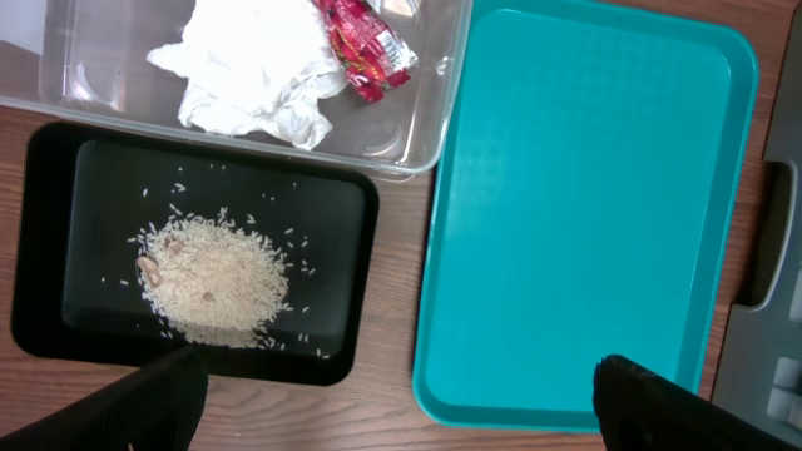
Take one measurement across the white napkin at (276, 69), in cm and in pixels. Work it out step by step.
Real size ≈ 15.5 cm
Opposite edges: (159, 48), (346, 82)
Apparent size = sqrt((346 - 159)^2 + (82 - 48)^2) = 190 px
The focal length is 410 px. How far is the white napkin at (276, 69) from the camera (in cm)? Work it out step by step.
Distance = focal length * real size / apparent size = 410 * 15.5 / 190 = 33.4 cm
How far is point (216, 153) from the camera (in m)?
0.355
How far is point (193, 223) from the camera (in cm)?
36.1
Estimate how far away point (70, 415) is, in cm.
6.2
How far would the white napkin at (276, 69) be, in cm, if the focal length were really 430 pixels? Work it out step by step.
Distance = focal length * real size / apparent size = 430 * 15.5 / 190 = 35.1 cm
